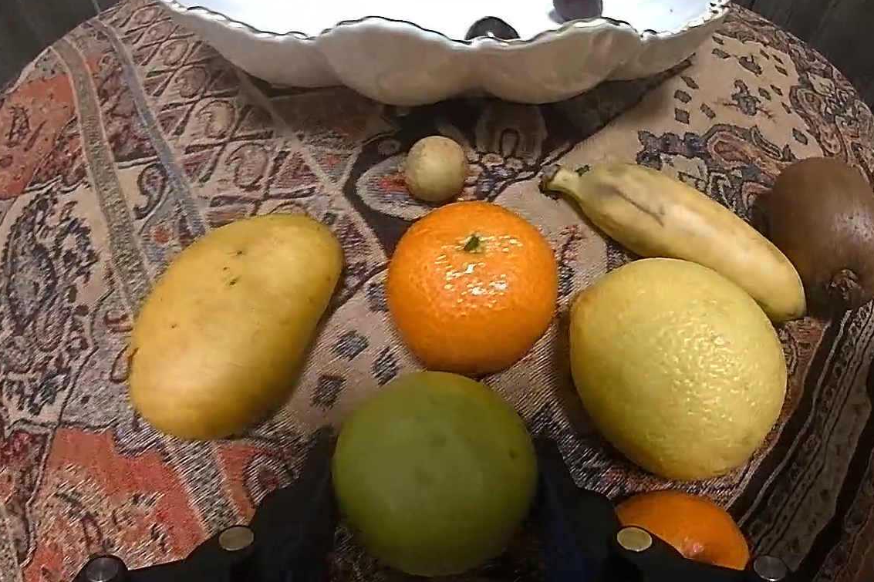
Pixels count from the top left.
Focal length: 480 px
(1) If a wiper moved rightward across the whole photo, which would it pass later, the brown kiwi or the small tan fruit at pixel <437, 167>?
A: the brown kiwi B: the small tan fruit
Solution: A
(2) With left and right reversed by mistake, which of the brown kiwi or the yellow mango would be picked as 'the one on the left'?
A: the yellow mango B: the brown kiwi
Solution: B
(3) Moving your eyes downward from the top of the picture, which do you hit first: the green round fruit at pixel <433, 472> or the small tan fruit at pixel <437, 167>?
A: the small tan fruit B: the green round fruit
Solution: A
